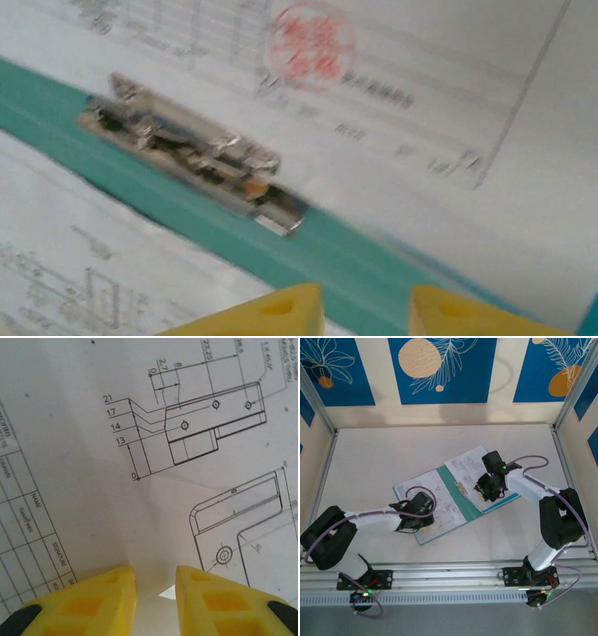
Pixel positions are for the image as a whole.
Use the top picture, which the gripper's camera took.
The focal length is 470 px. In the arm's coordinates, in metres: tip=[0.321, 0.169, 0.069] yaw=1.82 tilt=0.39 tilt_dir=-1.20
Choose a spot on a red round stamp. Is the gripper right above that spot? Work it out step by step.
Red round stamp: pixel (309, 43)
Spot straight below the gripper: (432, 178)
Error right in the image ≈ -0.037 m
Error up in the image ≈ 0.035 m
Image right, in the arm's axes = (cos(yaw), sin(yaw)) = (cos(1.82), sin(1.82)) = (-0.247, 0.969)
Image up, in the arm's axes = (-sin(yaw), cos(yaw)) = (-0.969, -0.247)
Move = error right × image right + error up × image up = -0.037 × (-0.247, 0.969) + 0.035 × (-0.969, -0.247) = (-0.025, -0.044) m
New position = tip + move = (0.321, 0.169) + (-0.025, -0.044) = (0.296, 0.125) m
Distance to move = √((-0.025)² + (-0.044)²) = 0.051 m
Lined up (within 0.02 m)? 0.051 ≥ 0.02, so no
